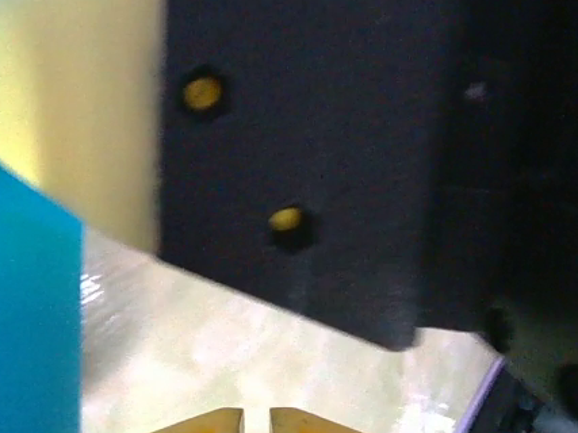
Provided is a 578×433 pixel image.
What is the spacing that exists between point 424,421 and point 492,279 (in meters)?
0.198

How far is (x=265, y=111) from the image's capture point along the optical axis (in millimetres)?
54

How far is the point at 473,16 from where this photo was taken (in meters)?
0.063

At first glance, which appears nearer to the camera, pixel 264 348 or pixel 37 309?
pixel 37 309

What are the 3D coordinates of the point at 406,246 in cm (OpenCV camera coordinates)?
(1.3, 0.3, 6.1)

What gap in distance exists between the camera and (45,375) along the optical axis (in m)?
0.089

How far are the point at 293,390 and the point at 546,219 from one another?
0.351ft

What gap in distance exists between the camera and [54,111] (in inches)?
2.24

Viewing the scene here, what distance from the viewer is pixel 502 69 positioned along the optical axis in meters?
0.065

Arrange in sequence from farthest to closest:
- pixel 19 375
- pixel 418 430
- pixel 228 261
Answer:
1. pixel 418 430
2. pixel 19 375
3. pixel 228 261

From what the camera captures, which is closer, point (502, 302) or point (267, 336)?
point (502, 302)

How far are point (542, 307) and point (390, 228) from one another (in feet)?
0.077

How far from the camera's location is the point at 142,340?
108mm

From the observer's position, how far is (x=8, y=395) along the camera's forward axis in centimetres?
8.4

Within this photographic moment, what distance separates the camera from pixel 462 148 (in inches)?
2.60

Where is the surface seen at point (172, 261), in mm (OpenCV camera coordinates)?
(-13, 5, 58)

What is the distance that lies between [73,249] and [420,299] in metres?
0.060

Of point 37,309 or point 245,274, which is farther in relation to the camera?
point 37,309

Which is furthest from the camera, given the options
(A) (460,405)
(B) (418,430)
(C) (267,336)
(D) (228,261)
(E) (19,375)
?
(A) (460,405)

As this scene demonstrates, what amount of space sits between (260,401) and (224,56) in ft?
0.370

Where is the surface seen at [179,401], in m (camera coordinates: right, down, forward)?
(-0.025, 0.042, 0.118)

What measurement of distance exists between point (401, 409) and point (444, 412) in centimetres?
5.9

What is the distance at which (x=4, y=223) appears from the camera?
8.0cm
